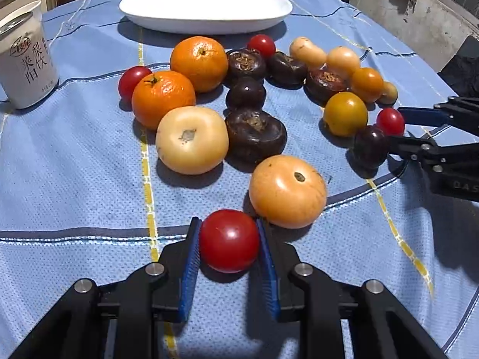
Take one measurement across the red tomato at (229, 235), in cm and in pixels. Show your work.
Real size ≈ 3.0 cm
Edges: (229, 208), (229, 273)
Apparent size = 273 - 208 = 65 px
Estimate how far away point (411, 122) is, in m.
0.185
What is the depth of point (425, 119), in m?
0.168
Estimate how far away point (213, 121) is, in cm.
13.4
